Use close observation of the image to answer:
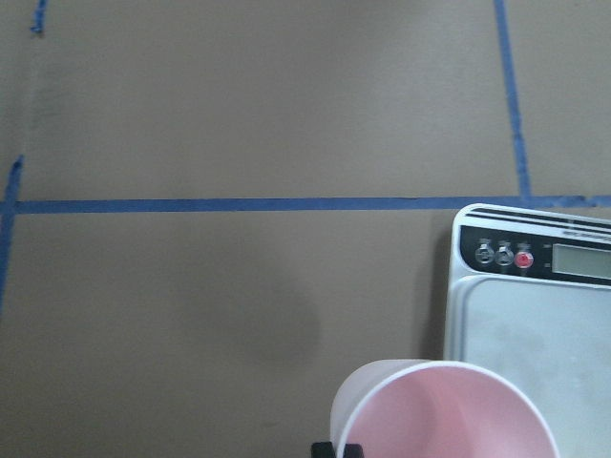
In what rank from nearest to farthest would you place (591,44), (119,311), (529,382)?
(529,382), (119,311), (591,44)

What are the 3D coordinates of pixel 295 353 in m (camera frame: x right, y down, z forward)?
(-0.008, 0.089, 0.322)

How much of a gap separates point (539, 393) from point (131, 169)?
334mm

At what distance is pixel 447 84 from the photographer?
1.229ft

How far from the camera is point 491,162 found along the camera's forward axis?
36.2cm

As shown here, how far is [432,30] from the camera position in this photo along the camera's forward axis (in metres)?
0.384

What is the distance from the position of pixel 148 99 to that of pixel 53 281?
0.518ft

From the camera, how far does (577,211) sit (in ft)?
1.176

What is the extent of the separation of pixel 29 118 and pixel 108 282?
5.82 inches

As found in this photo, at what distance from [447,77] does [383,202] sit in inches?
4.94

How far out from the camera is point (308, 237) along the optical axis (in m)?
0.341

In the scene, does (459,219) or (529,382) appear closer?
(529,382)

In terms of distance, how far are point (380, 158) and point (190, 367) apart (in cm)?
21.5

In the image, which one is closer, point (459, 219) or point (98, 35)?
point (459, 219)

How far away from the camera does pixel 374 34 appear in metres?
0.381

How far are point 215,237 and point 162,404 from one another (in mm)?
124

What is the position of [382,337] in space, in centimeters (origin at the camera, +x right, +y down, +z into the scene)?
(5.6, 7.8, 32.8)

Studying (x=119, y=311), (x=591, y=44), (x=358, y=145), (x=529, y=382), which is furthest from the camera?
(x=591, y=44)

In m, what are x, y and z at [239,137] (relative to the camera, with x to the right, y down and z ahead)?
(-0.053, -0.075, 0.355)

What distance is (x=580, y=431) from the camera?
0.957ft

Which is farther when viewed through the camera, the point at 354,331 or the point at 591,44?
the point at 591,44

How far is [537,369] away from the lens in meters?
0.298

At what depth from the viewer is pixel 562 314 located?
30.7 centimetres
